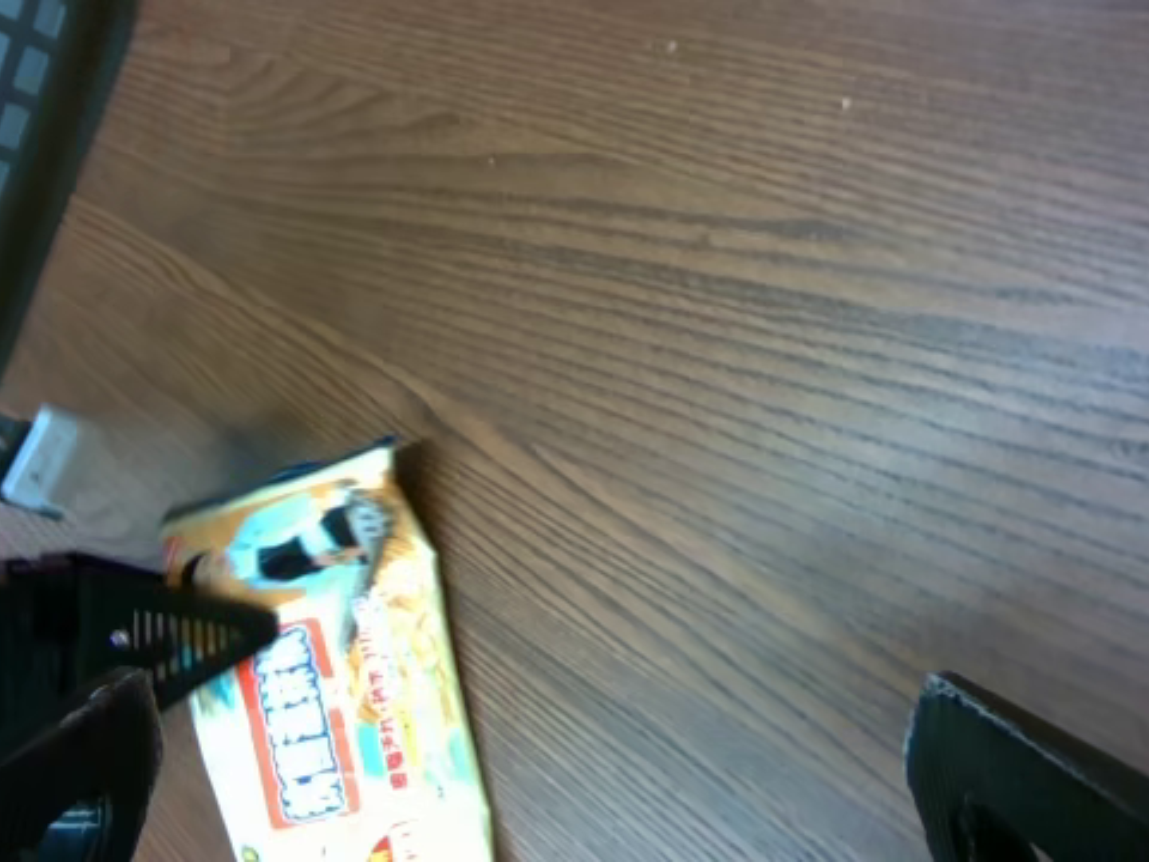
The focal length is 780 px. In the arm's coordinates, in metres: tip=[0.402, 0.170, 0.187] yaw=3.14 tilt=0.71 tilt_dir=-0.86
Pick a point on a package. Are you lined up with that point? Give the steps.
Package: at (331, 721)
Where the gripper would land if it went straight down: (814, 576)
Error right in the image ≈ -0.199 m
Error up in the image ≈ -0.072 m
Image right, in the arm's axes = (cos(yaw), sin(yaw)) = (cos(3.14), sin(3.14)) = (-1.000, 0.002)
Image up, in the arm's axes = (-sin(yaw), cos(yaw)) = (-0.002, -1.000)
Move = error right × image right + error up × image up = -0.199 × (-1.000, 0.002) + (-0.072) × (-0.002, -1.000) = (0.199, 0.072) m
New position = tip + move = (0.402, 0.170) + (0.199, 0.072) = (0.601, 0.242) m
Distance to move = √(0.199² + 0.072²) = 0.212 m
Lined up (within 0.02 m)? 0.212 ≥ 0.02, so no
